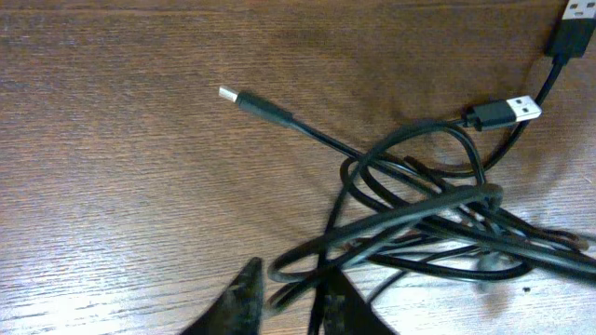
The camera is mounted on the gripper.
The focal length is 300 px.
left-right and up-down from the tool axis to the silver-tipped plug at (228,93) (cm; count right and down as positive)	[-3, -4]
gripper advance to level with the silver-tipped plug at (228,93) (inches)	3
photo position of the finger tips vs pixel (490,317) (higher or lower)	higher
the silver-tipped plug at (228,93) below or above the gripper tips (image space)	above
